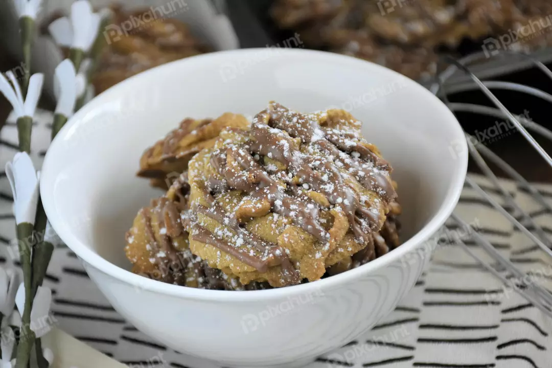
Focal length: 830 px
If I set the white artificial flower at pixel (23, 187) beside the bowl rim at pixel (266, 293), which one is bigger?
bowl rim
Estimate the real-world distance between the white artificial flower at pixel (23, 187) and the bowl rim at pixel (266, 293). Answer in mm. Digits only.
115
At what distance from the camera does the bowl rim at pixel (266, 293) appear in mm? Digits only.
267
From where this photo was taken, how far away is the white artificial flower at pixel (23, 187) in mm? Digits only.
322
